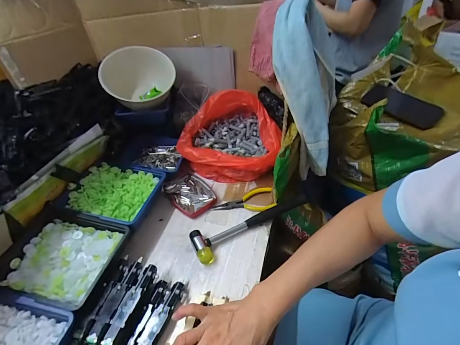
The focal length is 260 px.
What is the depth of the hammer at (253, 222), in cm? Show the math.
Edge pixels: (190, 241), (306, 202)
Real span parallel to the image plane ≈ 22.9 cm
Apparent span = √((306 - 190)² + (241 - 202)²) = 122 px
Depth = focal length · real span / apparent span = 260 · 22.9 / 122 = 48.8 cm
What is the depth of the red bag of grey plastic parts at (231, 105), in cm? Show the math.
Edge pixels: (176, 143), (281, 142)
Real span parallel to the image plane ≈ 24.9 cm
Apparent span = √((281 - 176)² + (143 - 142)²) = 105 px
Depth = focal length · real span / apparent span = 260 · 24.9 / 105 = 61.7 cm
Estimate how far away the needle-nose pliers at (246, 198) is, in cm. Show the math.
Edge pixels: (210, 208), (272, 192)
Real span parallel to the image plane ≈ 12.8 cm
Apparent span = √((272 - 210)² + (208 - 192)²) = 64 px
Depth = focal length · real span / apparent span = 260 · 12.8 / 64 = 52.0 cm
